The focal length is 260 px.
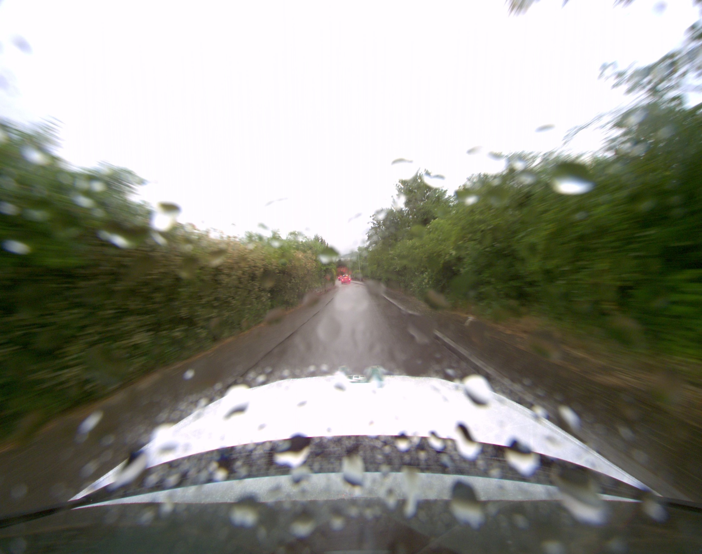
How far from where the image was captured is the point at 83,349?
2984 mm

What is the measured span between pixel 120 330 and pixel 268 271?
19.0 feet

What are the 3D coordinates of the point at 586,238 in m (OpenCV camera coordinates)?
(3.41, -0.53, 3.88)

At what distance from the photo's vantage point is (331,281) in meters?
32.9

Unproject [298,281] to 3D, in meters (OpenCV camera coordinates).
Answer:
(-2.87, 0.29, 13.15)

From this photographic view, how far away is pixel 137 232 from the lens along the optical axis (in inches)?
130

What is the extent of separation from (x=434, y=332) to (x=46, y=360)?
6496 millimetres

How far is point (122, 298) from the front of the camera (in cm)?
362

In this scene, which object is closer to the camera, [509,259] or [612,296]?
[612,296]

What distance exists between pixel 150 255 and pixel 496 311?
7.32 meters

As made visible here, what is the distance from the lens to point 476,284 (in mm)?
7646

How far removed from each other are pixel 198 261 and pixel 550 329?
6.69 meters

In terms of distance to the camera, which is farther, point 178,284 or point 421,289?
point 421,289

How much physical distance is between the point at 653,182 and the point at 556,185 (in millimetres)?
1071

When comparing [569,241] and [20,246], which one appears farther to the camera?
[569,241]

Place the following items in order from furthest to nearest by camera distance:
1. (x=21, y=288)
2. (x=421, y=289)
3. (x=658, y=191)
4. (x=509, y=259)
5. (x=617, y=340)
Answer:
(x=421, y=289) > (x=509, y=259) > (x=617, y=340) > (x=658, y=191) > (x=21, y=288)

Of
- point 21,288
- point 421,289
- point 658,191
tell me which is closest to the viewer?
point 21,288

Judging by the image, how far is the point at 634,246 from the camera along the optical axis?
364 centimetres

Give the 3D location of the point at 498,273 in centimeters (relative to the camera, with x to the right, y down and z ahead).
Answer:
(362, -4, 669)

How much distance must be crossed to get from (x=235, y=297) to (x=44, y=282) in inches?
174

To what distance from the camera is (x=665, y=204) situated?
10.7ft

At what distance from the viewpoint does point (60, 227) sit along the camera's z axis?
2.38 meters

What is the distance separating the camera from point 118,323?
3602 millimetres
